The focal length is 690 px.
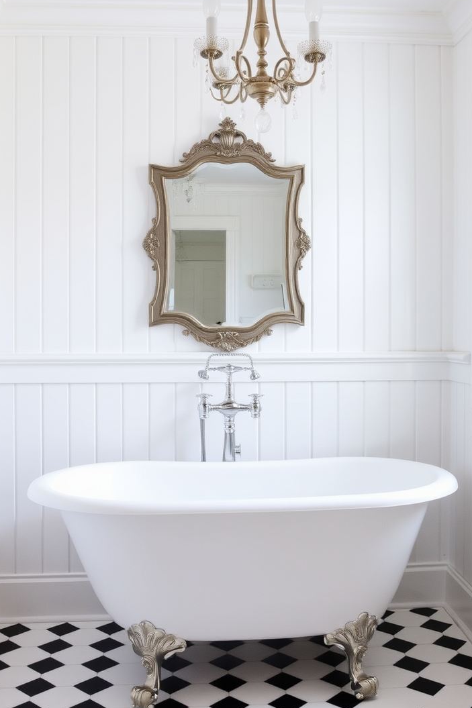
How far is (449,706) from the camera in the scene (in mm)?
2228

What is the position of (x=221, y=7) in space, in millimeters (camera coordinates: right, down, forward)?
(-63, -1493, 2955)

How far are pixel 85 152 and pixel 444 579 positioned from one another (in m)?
2.47

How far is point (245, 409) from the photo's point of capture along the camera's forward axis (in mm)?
2921

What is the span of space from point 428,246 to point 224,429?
123 cm

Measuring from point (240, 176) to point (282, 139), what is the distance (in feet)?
0.86

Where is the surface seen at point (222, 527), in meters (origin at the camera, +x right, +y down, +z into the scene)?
(-0.04, 0.55, 2.16)

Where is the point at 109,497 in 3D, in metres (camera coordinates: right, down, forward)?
(-0.50, 0.57, 2.73)

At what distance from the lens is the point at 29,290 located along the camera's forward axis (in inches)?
118

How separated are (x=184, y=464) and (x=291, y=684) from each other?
918 millimetres

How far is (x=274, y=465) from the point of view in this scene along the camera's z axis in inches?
113

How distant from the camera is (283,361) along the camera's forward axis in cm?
303

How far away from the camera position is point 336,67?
120 inches

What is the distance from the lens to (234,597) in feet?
7.32

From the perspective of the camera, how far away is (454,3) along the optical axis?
9.42ft

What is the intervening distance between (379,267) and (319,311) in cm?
34

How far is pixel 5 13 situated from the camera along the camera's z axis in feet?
9.65

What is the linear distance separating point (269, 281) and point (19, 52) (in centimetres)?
146
